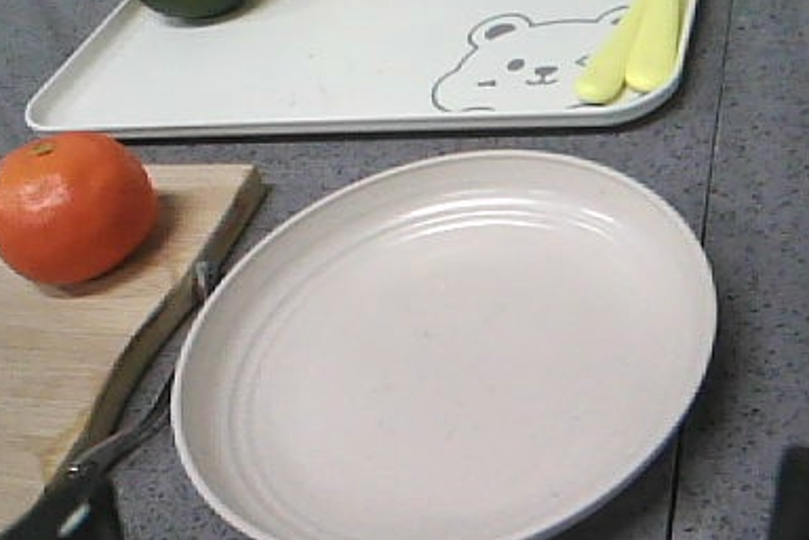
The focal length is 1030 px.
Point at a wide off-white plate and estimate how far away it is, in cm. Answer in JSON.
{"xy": [456, 353], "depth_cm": 38.8}
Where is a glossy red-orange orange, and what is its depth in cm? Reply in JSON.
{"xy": [72, 203], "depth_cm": 44.2}
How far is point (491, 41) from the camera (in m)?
0.554
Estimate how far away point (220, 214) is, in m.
0.479
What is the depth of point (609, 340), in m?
0.371
